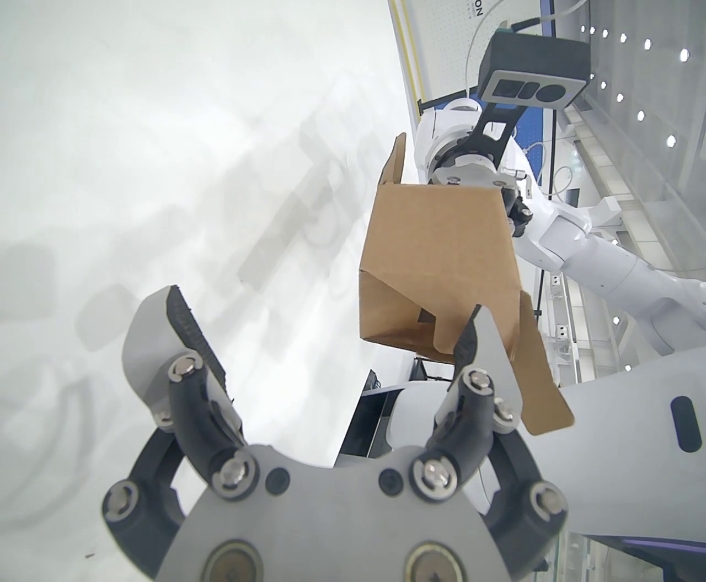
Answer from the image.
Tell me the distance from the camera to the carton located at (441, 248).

About 0.141 m.

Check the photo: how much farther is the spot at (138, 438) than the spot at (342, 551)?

About 0.109 m.

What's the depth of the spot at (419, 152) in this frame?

About 0.334 m.

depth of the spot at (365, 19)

About 0.392 m.

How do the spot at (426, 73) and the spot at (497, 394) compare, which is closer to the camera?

The spot at (497, 394).

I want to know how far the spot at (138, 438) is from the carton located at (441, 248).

About 0.211 m.

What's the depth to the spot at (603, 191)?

About 4.218 m.

